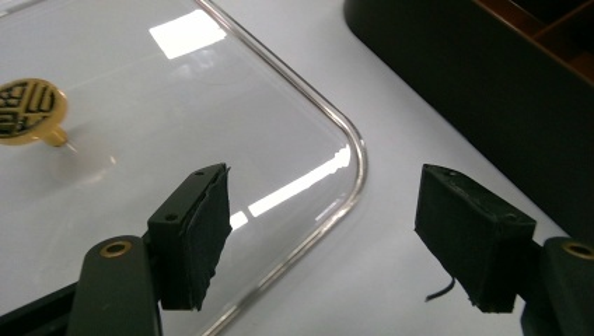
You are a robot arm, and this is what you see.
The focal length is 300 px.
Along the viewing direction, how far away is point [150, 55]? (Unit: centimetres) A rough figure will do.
20 centimetres
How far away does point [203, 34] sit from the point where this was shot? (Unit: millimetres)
210 millimetres
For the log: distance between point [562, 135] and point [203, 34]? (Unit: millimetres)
211 millimetres
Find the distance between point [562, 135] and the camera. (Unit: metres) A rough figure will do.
0.13 metres
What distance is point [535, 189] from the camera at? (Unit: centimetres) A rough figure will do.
15 centimetres
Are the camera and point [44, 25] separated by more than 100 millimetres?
yes
